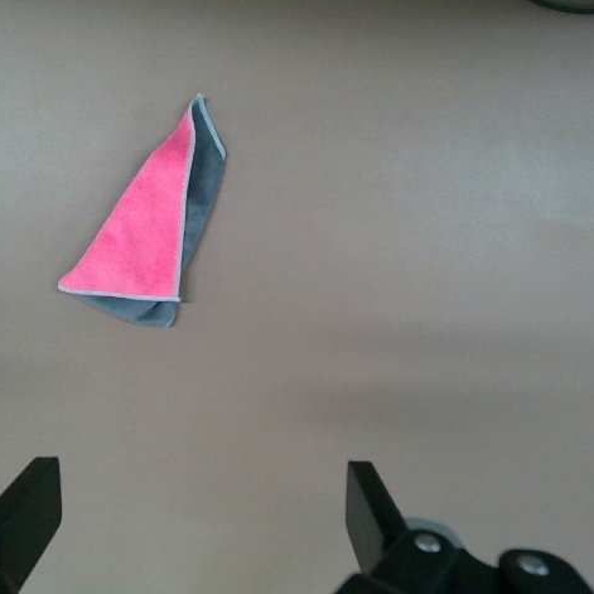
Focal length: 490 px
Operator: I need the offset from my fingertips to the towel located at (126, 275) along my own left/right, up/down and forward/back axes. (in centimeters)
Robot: left by 11.2; up by 3.5; forward by 38.8
